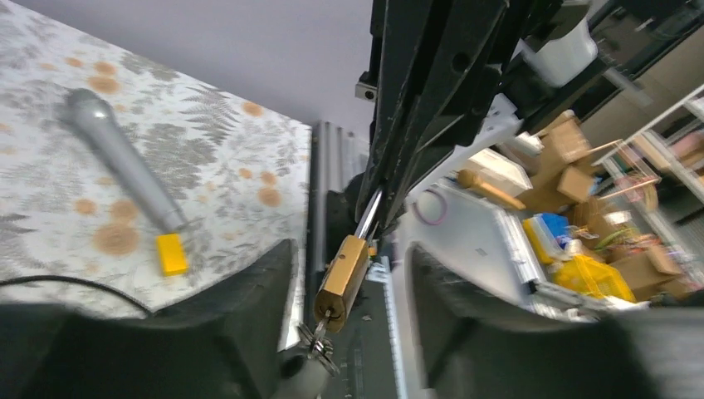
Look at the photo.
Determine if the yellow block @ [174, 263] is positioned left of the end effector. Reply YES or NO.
YES.

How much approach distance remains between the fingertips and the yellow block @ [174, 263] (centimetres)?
Around 13.2 cm forward.

